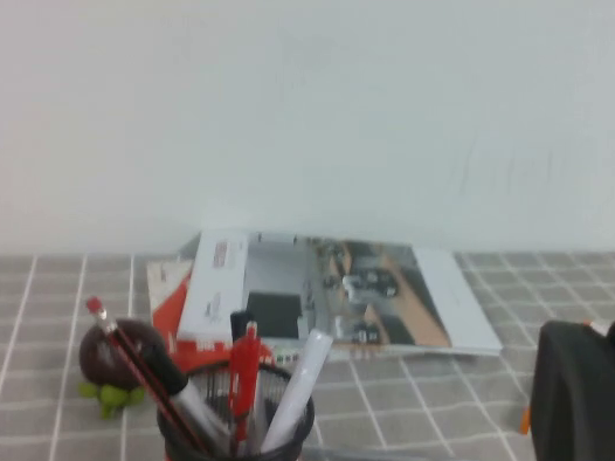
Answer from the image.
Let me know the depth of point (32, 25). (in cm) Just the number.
65
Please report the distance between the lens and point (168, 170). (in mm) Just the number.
744
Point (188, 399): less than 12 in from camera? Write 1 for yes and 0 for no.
0
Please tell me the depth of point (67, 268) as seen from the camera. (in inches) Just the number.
30
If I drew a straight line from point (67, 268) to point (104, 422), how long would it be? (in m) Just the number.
0.26
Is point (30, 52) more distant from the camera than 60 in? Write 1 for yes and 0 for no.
0
